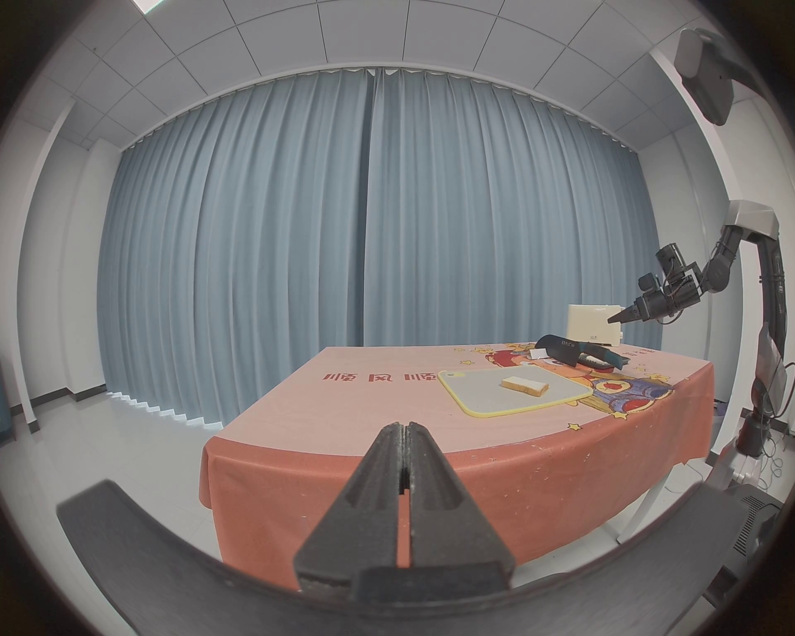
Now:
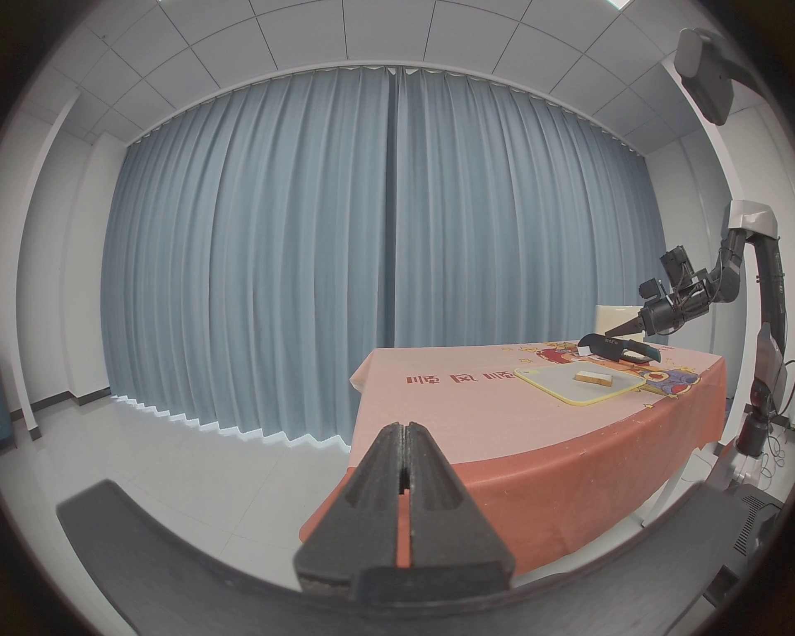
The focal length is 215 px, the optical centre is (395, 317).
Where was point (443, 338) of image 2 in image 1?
[415, 337]
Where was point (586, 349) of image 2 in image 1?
[542, 352]
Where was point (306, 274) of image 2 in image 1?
[281, 275]
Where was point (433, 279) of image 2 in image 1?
[403, 278]
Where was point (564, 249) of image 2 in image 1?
[546, 247]
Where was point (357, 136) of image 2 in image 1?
[332, 138]
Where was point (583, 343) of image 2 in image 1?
[540, 345]
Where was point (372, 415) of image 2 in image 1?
[268, 402]
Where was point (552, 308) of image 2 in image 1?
[532, 308]
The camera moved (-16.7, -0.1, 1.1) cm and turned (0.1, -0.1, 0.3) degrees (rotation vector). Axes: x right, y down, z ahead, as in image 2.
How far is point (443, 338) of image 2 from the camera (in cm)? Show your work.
Same point in image 1: (415, 337)
Lens distortion: small
Without the rotation = (415, 337) rotated by (-0.1, 0.1, -0.3) degrees = (415, 337)
Shift in x = 415 - 443 = -28 px
Pixels from centre = 415 - 395 = 20 px
Depth = (focal length × move right - pixels from centre × move ahead) / shift = (215 × (-16.7) - 20 × 1.1) / (-28) = (-3590.5 - 22) / (-28) = -3612.5 / (-28) = 129.0 cm
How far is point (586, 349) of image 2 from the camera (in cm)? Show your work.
Same point in image 1: (542, 352)
Lens distortion: too large to triangulate
Depth by eye ≈ 52.0 cm
